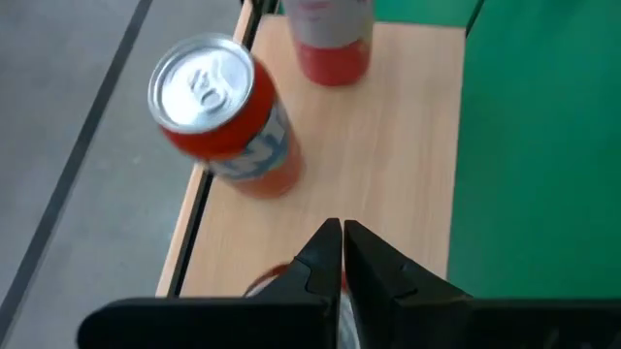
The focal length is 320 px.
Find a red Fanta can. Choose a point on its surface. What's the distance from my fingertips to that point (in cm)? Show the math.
Where the fingertips would meet: at (342, 232), depth: about 11.0 cm
Red Fanta can: at (331, 23), depth: about 20.3 cm
Ahead = object depth - fingertip depth = 20.3 - 11.0 = 9.3 cm
Right of the fingertips: about 0.2 cm
Down from the fingertips: about -11.9 cm
Straight-line distance = sqrt(ahead^2 + right^2 + down^2) = sqrt(9.3^2 + 0.2^2 + (-11.9)^2) = 15.1 cm
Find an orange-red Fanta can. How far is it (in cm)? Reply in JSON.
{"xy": [218, 112], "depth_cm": 14.6}
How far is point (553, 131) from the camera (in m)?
0.289
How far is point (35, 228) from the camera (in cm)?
125.6
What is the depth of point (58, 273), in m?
1.186
